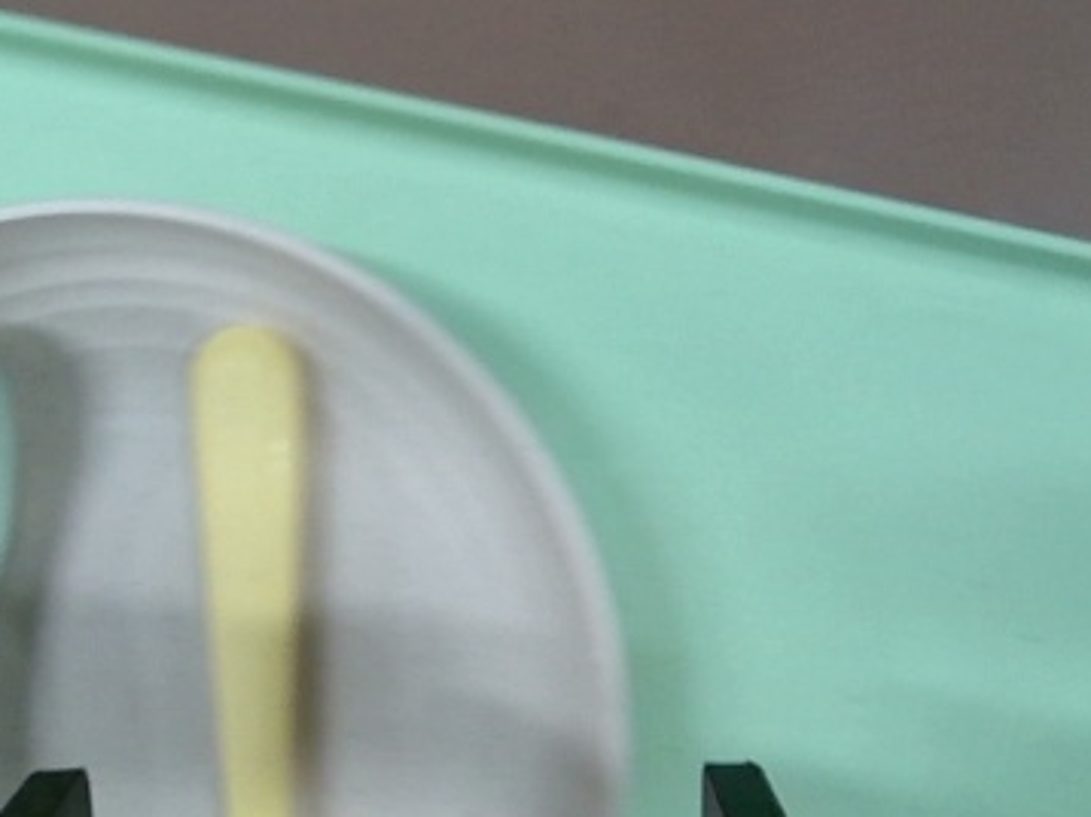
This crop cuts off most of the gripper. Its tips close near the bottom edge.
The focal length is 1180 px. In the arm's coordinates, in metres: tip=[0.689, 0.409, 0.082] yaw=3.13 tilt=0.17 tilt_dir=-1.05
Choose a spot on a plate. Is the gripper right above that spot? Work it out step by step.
Plate: at (464, 693)
Spot straight below the gripper: (452, 676)
Offset right in the picture ≈ 0.002 m
Offset up in the picture ≈ -0.003 m
Picture right, in the arm's axes = (cos(yaw), sin(yaw)) = (cos(3.13), sin(3.13)) = (-1.000, 0.012)
Picture up, in the arm's axes = (-sin(yaw), cos(yaw)) = (-0.012, -1.000)
Move = offset right · picture right + offset up · picture up = 0.002 · (-1.000, 0.012) + (-0.003) · (-0.012, -1.000) = (-0.002, 0.003) m
New position = tip + move = (0.689, 0.409) + (-0.002, 0.003) = (0.687, 0.412) m
Length of the move = √((-0.002)² + 0.003²) = 0.004 m
Lined up (within 0.02 m)? 0.004 < 0.02, so yes
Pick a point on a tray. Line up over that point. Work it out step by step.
Tray: at (1034, 541)
Spot straight below the gripper: (452, 676)
Offset right in the picture ≈ 0.117 m
Offset up in the picture ≈ 0.026 m
Picture right, in the arm's axes = (cos(yaw), sin(yaw)) = (cos(3.13), sin(3.13)) = (-1.000, 0.012)
Picture up, in the arm's axes = (-sin(yaw), cos(yaw)) = (-0.012, -1.000)
Move = offset right · picture right + offset up · picture up = 0.117 · (-1.000, 0.012) + 0.026 · (-0.012, -1.000) = (-0.117, -0.025) m
New position = tip + move = (0.689, 0.409) + (-0.117, -0.025) = (0.572, 0.384) m
Length of the move = √((-0.117)² + (-0.025)²) = 0.120 m
Lined up before the move (within 0.02 m)? 0.120 ≥ 0.02, so no
